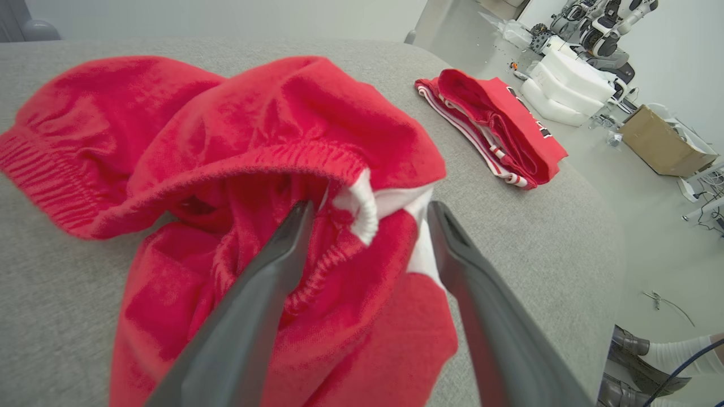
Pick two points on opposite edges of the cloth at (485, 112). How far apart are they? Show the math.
Actual size ≈ 16.2 cm
Opposite edges: (446, 69), (549, 181)
Size in the image = sqrt((549 - 446)^2 + (181 - 69)^2) = 152 px
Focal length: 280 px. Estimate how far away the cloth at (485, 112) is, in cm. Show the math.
Distance from the camera = focal length * actual size / size in the image = 280 * 16.2 / 152 = 29.8 cm
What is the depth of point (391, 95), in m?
0.319
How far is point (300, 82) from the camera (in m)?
0.095
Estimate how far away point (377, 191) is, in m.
0.099
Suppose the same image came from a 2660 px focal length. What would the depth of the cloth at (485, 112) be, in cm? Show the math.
Distance from the camera = focal length * actual size / size in the image = 2660 * 16.2 / 152 = 283.5 cm
